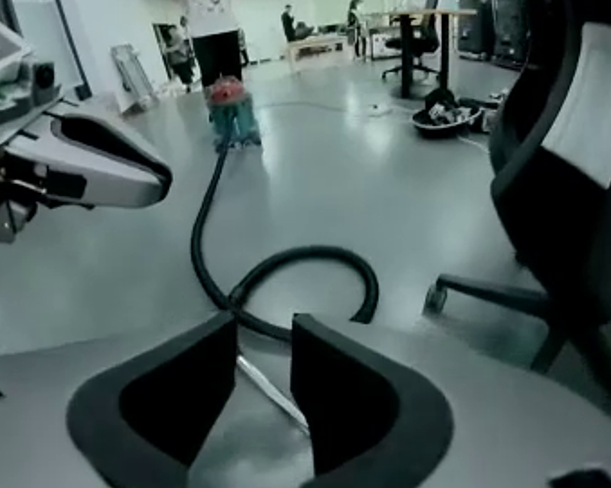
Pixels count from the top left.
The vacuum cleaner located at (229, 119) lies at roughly 1.62 m from the camera.
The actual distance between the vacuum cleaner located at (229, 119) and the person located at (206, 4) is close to 1.14 m.
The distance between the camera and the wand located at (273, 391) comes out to 0.66 m.
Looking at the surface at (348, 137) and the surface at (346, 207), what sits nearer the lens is the surface at (346, 207).
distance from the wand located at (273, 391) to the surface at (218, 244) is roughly 0.61 m
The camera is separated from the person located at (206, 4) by 1.57 m.
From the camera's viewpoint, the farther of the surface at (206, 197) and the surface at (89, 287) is the surface at (206, 197).
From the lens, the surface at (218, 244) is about 1.07 m away.
